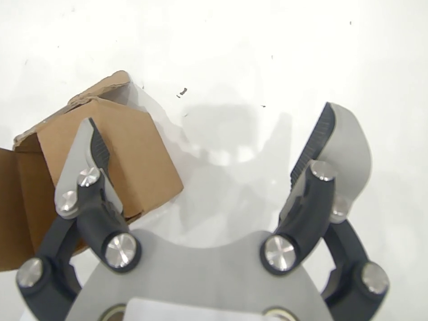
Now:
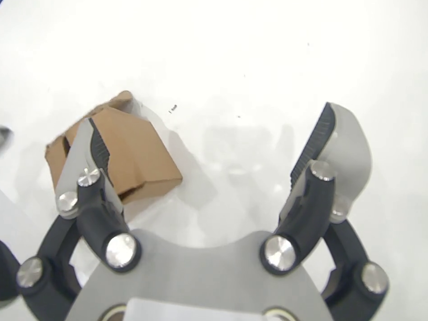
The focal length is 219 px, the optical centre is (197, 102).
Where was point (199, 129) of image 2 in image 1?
[209, 120]
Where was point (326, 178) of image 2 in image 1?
on the gripper
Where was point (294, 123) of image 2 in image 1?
hidden
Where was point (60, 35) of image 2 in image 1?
out of view
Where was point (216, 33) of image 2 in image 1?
[233, 5]
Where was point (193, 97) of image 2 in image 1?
[203, 80]
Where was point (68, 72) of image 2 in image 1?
[50, 43]
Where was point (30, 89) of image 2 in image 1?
[4, 62]
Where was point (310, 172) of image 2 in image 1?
on the gripper
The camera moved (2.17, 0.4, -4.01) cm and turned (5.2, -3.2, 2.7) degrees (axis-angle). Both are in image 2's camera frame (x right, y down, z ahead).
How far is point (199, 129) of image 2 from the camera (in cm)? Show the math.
Same point in image 1: (209, 120)
Lens distortion: small
With the camera's turn undone = (209, 120) rotated by (-5.2, 3.2, -2.7) degrees = (223, 139)
Shift in x = 223 − 199 = 24 px
Pixels from centre = 223 − 197 = 26 px
Depth = (focal length × move right − pixels from centre × move ahead) ÷ shift = (219 × 2.17 − 26 × (-4.01)) ÷ 24 = (475.23 − (-104.26)) ÷ 24 = 579.49 ÷ 24 = 24.1 cm
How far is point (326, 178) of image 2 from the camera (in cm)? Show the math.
Same point in image 1: it moves with the camera, so can't triangulate
Depth ≈ 7.2 cm
